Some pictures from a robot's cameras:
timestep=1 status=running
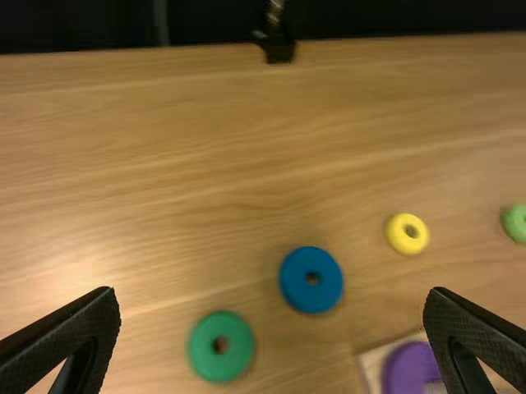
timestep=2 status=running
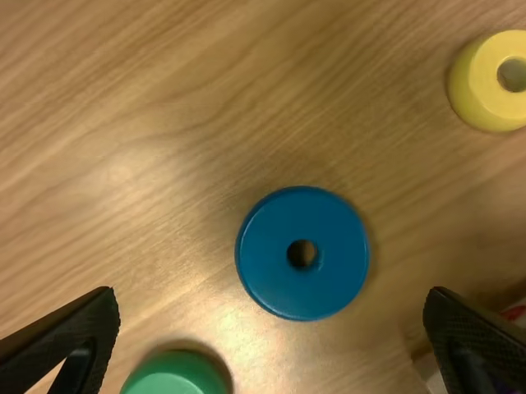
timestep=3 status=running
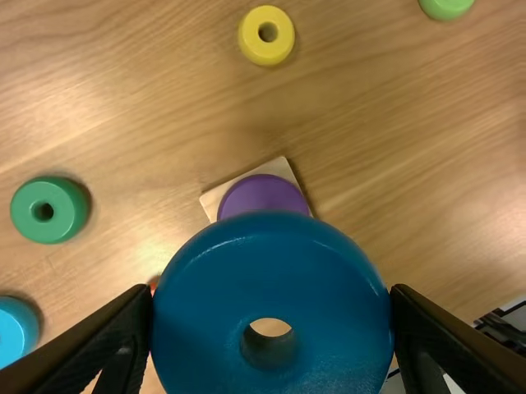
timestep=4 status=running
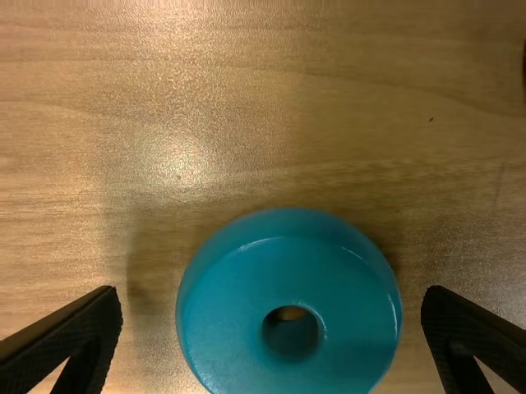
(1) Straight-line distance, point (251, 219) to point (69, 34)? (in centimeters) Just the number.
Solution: 6.9
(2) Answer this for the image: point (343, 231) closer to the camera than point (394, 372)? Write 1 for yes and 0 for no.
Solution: 1
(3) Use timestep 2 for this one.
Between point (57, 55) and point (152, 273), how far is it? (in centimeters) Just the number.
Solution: 13.6
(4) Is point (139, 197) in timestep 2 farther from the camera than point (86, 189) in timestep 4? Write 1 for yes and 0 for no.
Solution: 1
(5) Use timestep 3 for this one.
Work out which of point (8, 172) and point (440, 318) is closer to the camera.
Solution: point (440, 318)
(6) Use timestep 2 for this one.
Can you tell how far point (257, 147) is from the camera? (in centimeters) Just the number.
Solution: 17.6
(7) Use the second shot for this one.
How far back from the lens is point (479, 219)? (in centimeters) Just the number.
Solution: 17.0
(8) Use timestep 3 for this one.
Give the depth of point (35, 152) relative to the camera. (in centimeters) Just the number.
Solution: 27.5
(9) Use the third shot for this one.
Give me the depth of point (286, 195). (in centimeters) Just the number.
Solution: 26.5
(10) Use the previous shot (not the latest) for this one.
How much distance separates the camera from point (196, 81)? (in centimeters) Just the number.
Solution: 28.5
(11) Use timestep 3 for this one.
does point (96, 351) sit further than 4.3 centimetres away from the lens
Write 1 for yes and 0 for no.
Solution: 1
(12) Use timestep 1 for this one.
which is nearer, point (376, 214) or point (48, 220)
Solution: point (48, 220)
